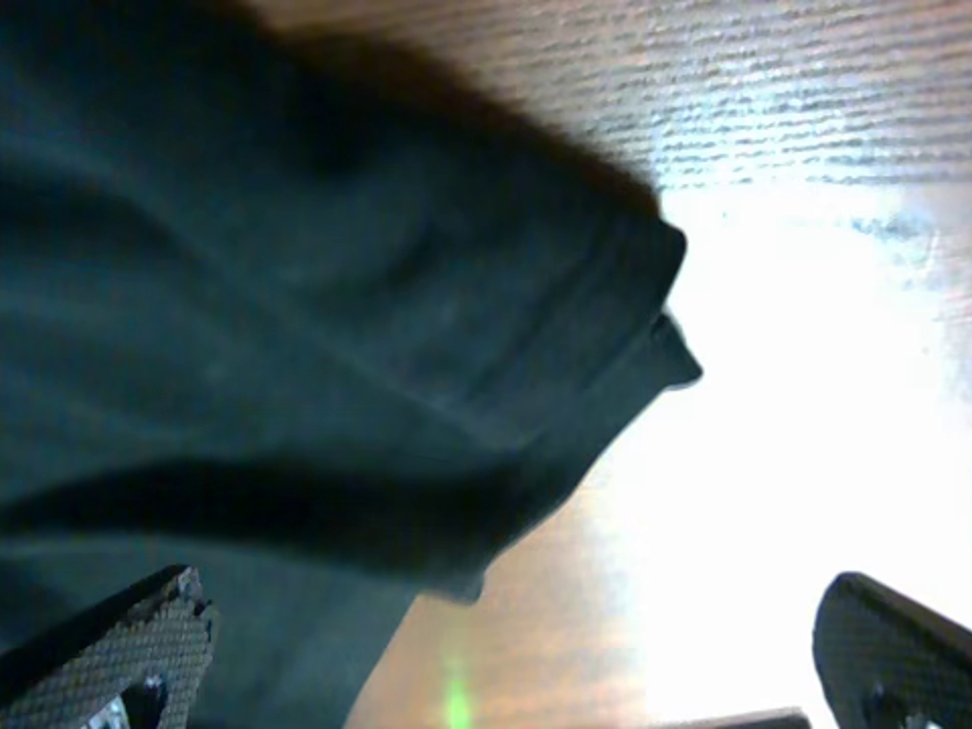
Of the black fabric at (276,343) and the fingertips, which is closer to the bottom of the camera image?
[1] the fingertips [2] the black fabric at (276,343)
[1] the fingertips
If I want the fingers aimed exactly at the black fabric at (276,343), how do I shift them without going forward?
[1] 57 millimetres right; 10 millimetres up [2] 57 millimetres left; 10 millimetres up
[2] 57 millimetres left; 10 millimetres up
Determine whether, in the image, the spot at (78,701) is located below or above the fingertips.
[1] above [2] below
[2] below
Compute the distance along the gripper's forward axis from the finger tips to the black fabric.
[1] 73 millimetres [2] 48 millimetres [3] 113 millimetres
[1] 73 millimetres
